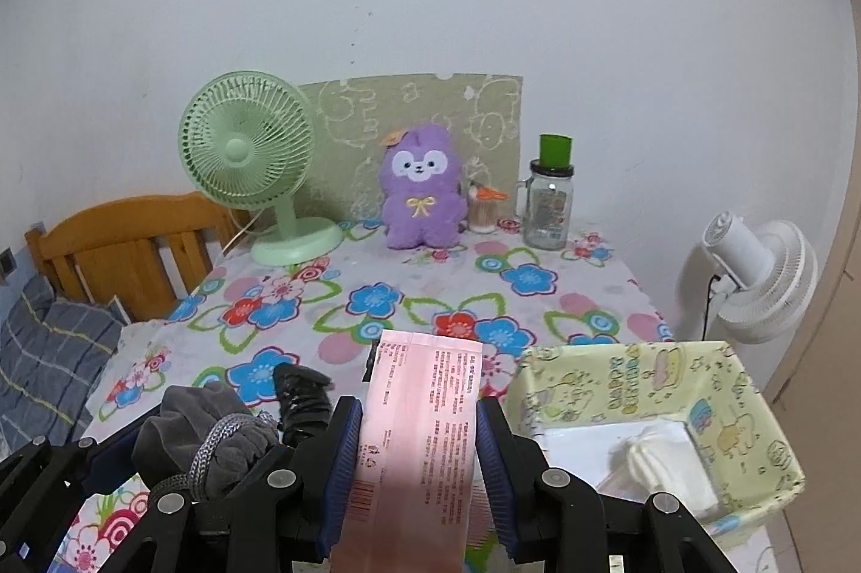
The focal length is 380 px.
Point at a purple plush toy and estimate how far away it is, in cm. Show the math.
Location: (425, 208)
Endpoints: (383, 190), (459, 183)
Size in pixels = √((459 − 383)² + (190 − 183)²) = 76 px
Real size ≈ 12.5 cm
Depth = focal length × real size / size in pixels = 380 × 12.5 / 76 = 62.5 cm
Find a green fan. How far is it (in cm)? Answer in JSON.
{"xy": [246, 128], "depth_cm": 41.9}
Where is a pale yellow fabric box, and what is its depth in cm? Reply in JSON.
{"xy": [699, 383], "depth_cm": 25.6}
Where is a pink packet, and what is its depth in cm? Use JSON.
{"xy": [405, 525], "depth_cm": 9.9}
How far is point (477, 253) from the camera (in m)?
0.584
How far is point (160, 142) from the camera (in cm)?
62.6
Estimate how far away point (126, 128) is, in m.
0.597
